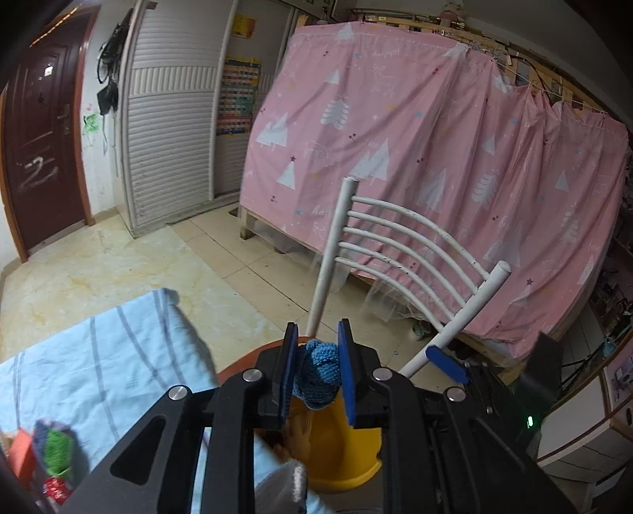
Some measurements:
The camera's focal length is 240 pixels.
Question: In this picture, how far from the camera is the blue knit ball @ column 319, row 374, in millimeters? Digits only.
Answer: 105

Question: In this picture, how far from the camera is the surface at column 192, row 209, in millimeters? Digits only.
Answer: 1779

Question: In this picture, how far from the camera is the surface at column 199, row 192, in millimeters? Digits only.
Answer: 1767

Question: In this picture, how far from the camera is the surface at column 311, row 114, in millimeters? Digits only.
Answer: 1087

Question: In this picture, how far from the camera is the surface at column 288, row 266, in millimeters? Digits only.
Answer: 1570

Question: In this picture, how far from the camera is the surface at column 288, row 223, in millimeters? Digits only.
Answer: 1360

